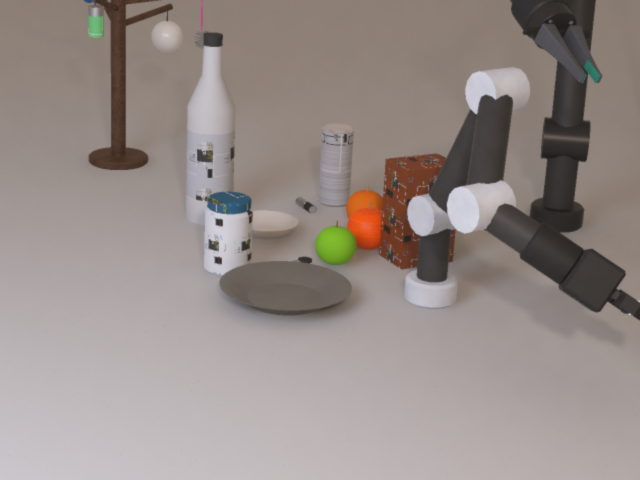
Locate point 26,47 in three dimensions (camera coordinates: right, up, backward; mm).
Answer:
(-731, 480, -3337)

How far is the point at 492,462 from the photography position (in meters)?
1.458

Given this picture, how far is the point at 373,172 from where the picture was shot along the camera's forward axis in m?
2.467

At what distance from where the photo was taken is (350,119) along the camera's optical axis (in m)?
2.824

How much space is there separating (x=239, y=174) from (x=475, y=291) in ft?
2.091

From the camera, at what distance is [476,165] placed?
161.8 centimetres

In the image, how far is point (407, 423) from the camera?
5.034 ft

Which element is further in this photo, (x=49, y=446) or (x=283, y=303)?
(x=283, y=303)

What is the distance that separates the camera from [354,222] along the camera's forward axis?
2.050 m

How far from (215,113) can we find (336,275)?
358 mm

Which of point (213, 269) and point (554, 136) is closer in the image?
point (213, 269)

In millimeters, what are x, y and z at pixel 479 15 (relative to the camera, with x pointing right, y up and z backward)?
(487, 685, -4089)

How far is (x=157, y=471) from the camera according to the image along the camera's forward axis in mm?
1404

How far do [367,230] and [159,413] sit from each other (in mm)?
610

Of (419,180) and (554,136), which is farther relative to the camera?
(554,136)

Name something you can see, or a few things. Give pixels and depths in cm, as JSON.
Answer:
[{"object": "plate", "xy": [285, 287], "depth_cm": 189.9}, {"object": "battery", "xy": [96, 21], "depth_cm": 221.9}]

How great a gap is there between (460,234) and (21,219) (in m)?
0.703

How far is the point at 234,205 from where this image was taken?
1.897 metres
